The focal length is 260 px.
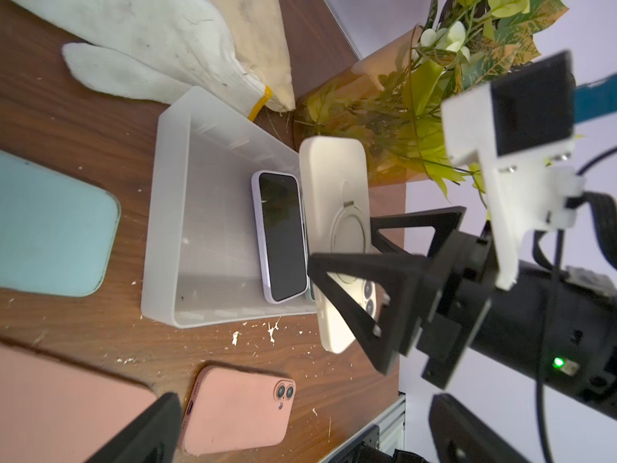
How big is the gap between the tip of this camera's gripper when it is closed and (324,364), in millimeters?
358

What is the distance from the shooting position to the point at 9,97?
16.4cm

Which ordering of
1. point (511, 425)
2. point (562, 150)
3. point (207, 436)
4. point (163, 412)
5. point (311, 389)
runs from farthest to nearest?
point (511, 425)
point (311, 389)
point (207, 436)
point (562, 150)
point (163, 412)

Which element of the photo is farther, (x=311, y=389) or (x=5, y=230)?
(x=311, y=389)

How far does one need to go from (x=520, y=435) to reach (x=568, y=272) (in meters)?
0.69

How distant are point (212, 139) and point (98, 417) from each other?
24.2cm

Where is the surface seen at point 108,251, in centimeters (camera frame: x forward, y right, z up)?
(19.1, -15.1, -1.4)

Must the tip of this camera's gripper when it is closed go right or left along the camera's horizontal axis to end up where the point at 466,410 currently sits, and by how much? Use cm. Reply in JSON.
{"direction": "right", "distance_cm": 5.2}

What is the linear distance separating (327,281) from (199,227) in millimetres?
155

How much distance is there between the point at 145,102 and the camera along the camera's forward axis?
0.23 m

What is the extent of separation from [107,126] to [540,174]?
0.930 feet

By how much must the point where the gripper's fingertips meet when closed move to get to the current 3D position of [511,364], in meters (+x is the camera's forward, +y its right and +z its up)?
(0.037, 0.104, -0.007)

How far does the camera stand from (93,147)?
0.643 ft

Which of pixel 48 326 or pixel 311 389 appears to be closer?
pixel 48 326

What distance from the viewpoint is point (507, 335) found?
12.7cm

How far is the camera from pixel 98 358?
18.7 centimetres

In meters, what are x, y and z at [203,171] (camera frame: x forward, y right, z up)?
(0.266, -0.109, 0.056)

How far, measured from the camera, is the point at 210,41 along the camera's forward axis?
24.6cm

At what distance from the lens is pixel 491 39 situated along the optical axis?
27.9cm

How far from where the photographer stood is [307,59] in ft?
1.39

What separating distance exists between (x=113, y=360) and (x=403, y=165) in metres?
0.36

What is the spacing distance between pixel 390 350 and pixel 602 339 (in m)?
0.09

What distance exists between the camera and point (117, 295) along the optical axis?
20.0cm

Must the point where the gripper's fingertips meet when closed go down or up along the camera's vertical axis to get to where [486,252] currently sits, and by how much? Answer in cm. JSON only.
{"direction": "up", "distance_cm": 4.5}

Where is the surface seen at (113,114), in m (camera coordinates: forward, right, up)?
(0.208, -0.156, 0.087)

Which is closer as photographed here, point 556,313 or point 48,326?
point 556,313

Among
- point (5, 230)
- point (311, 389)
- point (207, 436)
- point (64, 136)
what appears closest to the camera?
point (5, 230)
